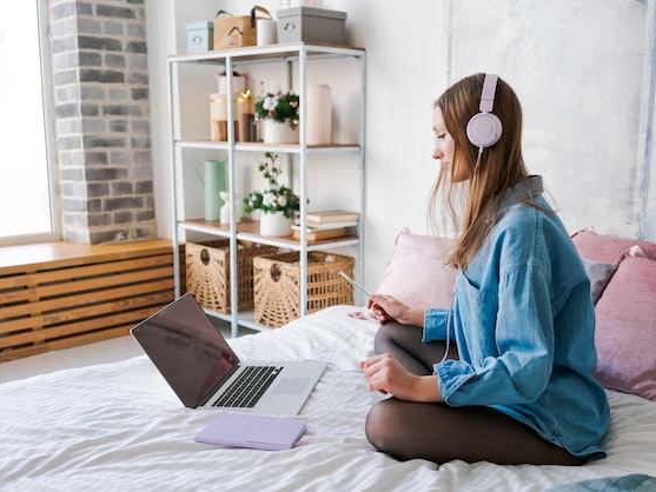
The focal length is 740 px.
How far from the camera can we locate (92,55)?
4.16 metres

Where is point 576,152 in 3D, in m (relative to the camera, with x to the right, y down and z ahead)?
(0.90, -0.34, 2.70)

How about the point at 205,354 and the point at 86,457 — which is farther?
the point at 205,354

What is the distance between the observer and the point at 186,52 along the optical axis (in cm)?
418

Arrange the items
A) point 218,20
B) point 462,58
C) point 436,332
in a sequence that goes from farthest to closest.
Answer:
point 218,20
point 462,58
point 436,332

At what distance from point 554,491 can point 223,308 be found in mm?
2808

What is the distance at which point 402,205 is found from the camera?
134 inches

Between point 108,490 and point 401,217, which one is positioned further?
point 401,217

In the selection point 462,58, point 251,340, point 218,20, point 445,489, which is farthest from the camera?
point 218,20

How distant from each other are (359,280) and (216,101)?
3.97 feet

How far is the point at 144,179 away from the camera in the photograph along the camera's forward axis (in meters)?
4.47

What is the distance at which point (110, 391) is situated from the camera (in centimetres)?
194

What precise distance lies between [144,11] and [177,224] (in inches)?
50.7

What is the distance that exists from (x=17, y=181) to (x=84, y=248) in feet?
2.12

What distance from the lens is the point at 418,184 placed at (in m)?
3.33

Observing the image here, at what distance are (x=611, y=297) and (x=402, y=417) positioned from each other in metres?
0.83

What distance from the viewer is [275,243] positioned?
11.6ft

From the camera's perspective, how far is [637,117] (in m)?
2.51

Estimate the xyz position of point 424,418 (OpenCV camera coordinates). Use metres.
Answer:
(0.20, 0.35, 1.52)

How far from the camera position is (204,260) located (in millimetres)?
4161

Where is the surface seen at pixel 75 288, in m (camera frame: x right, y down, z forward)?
(-1.31, 0.22, 3.87)

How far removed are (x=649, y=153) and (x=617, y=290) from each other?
677 millimetres

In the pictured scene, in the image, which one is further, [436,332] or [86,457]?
[436,332]
